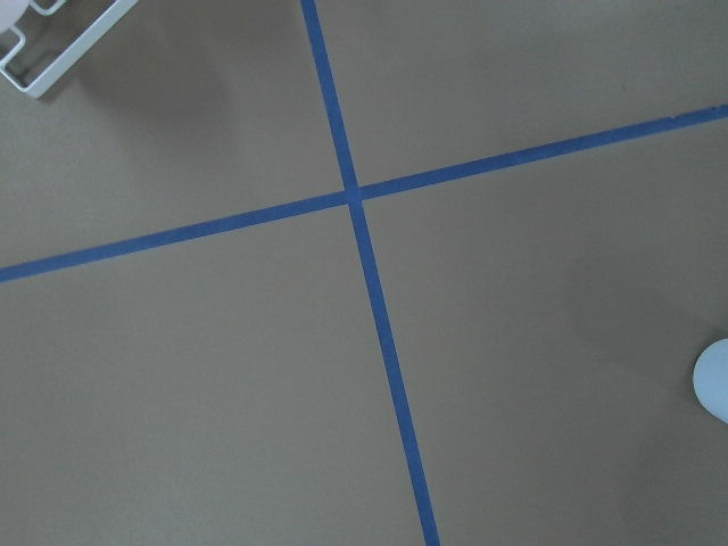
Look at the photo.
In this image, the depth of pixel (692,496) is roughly 372 millimetres.
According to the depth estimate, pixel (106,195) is 377 millimetres from the camera.
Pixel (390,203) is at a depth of 376 millimetres.
